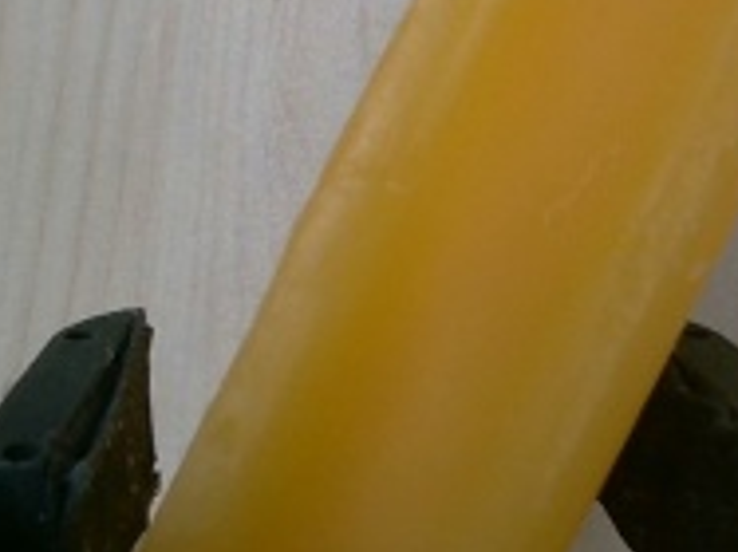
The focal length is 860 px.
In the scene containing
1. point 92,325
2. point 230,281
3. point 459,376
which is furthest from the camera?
point 230,281

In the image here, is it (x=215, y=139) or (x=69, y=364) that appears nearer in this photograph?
(x=69, y=364)

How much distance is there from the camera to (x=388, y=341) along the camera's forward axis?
0.233 feet

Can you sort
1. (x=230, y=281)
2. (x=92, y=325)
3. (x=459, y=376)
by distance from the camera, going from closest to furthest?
(x=459, y=376) → (x=92, y=325) → (x=230, y=281)

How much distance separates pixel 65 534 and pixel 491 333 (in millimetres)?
39

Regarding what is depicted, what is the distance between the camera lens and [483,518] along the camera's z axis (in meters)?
0.070

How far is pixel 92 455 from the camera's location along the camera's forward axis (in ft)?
0.245

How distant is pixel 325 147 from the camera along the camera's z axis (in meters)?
0.141

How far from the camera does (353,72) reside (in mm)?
142

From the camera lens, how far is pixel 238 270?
5.52 inches

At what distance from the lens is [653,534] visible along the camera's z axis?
0.089 meters

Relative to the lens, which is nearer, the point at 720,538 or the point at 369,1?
the point at 720,538

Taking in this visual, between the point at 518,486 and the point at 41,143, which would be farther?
the point at 41,143

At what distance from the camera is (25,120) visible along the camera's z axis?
0.491 feet

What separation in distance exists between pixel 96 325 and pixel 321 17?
0.074 meters

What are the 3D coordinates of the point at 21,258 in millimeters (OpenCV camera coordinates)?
(-61, -3, 146)

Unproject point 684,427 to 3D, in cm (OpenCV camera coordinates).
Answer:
(3.1, 1.5, 8.5)

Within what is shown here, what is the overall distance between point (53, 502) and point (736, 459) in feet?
0.192

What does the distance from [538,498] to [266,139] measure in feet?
0.287

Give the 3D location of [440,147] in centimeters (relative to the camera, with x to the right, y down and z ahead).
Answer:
(0.6, -1.1, 7.3)

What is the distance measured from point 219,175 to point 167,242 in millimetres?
14

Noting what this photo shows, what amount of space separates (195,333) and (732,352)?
0.271 ft

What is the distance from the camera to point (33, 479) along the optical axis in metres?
0.067
